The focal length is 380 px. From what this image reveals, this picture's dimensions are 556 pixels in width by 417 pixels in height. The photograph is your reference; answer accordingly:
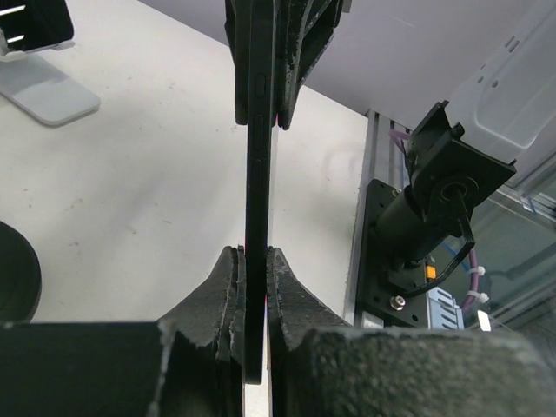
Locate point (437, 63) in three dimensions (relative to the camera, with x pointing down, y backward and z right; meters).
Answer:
(-0.220, -0.584, 0.242)

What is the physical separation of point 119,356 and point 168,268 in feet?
0.86

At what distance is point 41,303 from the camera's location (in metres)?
0.23

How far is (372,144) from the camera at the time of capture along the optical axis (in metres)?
0.56

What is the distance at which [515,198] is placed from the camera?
0.65 metres

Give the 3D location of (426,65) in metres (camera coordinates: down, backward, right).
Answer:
(-0.219, -0.588, 0.228)

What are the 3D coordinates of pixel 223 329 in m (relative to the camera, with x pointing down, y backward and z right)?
(0.024, -0.073, -0.011)

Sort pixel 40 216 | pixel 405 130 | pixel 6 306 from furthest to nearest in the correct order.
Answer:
pixel 405 130
pixel 40 216
pixel 6 306

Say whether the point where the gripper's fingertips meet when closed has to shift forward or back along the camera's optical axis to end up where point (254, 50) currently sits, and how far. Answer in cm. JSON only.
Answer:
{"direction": "back", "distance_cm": 3.5}

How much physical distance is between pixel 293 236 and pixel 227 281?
0.26 m

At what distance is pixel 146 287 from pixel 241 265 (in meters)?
0.17

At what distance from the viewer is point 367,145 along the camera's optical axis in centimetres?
54.6

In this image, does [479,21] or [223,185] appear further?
[479,21]

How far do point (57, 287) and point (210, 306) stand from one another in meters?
0.20

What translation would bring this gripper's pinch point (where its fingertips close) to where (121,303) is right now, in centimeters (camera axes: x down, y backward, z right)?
(4.4, -10.1, -9.8)

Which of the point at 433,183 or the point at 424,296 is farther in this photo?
the point at 424,296

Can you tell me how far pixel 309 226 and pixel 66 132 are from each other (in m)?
0.24

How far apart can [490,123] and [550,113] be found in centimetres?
3.7

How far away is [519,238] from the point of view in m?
0.67

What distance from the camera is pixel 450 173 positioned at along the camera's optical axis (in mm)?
313

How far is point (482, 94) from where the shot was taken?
288 mm

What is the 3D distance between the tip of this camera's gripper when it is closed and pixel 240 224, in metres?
0.20

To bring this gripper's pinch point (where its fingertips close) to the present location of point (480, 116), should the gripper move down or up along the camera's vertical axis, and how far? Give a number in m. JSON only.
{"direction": "up", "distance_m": 0.089}

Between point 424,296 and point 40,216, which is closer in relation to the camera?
point 40,216

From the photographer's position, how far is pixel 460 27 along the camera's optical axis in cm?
54.8

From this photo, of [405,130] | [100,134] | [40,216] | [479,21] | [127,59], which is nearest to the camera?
[40,216]

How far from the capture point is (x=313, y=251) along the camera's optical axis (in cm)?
35.8
